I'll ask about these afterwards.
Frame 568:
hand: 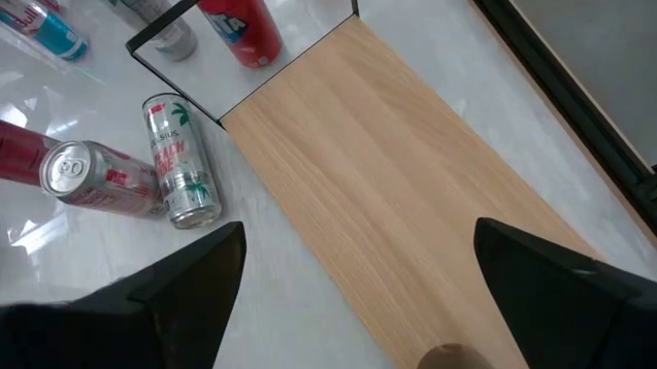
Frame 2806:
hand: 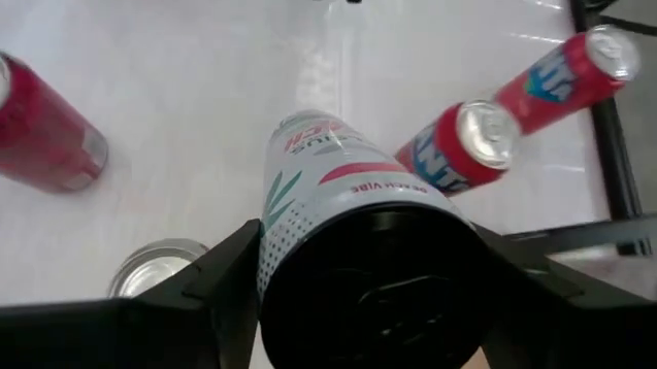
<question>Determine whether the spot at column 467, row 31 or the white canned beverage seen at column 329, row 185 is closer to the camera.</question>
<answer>the white canned beverage seen at column 329, row 185</answer>
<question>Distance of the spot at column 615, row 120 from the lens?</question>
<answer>approx. 16.8 inches</answer>
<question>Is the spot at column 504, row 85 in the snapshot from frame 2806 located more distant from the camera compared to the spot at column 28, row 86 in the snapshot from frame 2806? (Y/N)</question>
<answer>Y</answer>
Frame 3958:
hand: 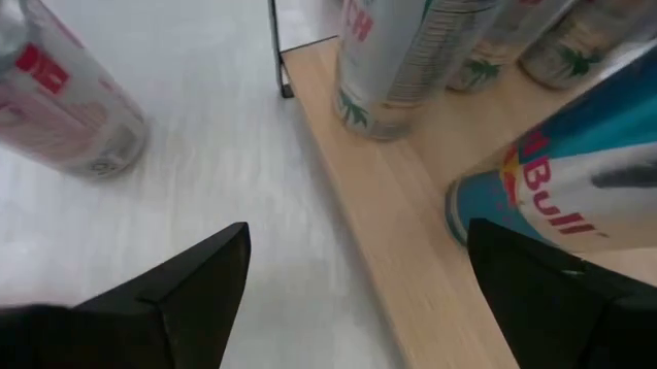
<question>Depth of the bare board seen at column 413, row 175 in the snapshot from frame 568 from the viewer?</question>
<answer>approx. 13.1 inches</answer>
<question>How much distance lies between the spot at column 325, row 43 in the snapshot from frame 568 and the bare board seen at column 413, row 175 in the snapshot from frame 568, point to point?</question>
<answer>approx. 7.2 inches</answer>
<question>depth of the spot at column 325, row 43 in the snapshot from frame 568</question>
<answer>approx. 15.1 inches</answer>
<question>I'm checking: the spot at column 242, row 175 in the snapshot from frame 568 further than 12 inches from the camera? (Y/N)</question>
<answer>Y</answer>
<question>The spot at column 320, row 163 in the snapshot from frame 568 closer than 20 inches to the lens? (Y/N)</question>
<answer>Y</answer>
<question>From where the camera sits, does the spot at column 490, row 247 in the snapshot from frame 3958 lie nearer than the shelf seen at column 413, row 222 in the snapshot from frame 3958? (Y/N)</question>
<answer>Y</answer>
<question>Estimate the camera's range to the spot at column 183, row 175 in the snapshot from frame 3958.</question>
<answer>approx. 9.2 inches</answer>
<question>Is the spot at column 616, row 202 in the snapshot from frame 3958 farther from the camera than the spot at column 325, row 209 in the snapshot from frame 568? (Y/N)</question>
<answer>N</answer>
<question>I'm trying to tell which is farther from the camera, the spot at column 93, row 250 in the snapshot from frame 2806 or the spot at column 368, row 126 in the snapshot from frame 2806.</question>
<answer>the spot at column 368, row 126 in the snapshot from frame 2806</answer>
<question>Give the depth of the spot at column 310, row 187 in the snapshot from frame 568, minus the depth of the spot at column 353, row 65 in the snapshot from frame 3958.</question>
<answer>8.0 inches</answer>
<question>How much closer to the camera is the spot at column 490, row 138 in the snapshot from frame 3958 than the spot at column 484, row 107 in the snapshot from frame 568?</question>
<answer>7.0 inches</answer>
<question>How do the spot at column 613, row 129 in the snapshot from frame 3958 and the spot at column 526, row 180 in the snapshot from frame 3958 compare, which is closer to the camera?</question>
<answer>the spot at column 613, row 129 in the snapshot from frame 3958</answer>
